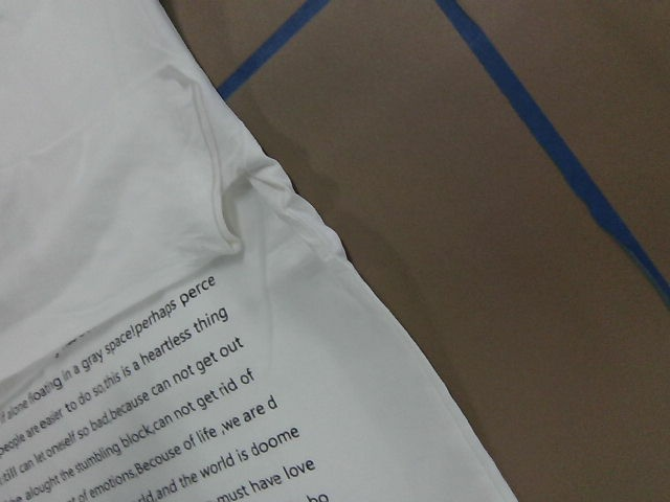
Need depth of the spot at (4, 366) from the camera.
Answer:
Relative to the camera, the spot at (4, 366) sits at a depth of 394 millimeters.
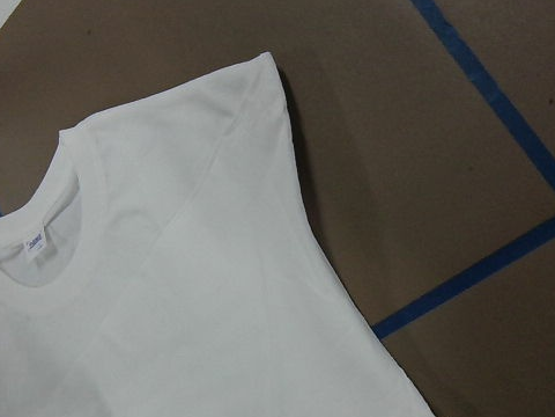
Need depth of the spot at (123, 403) from the camera.
Answer:
Relative to the camera, the spot at (123, 403) sits at a depth of 436 millimeters.
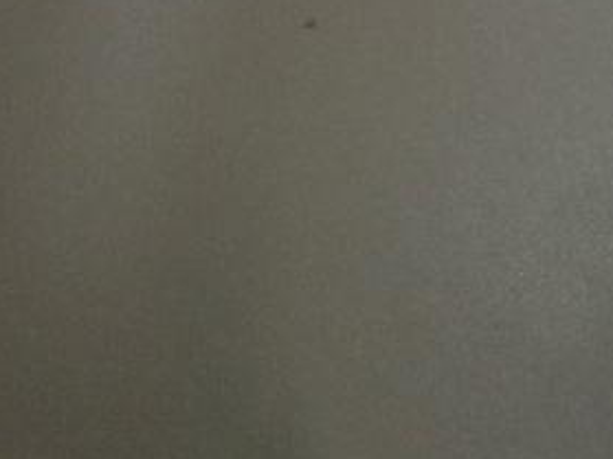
Need depth of the spot at (194, 253) from the camera.
Answer:
Relative to the camera, the spot at (194, 253) sits at a depth of 247 millimeters.
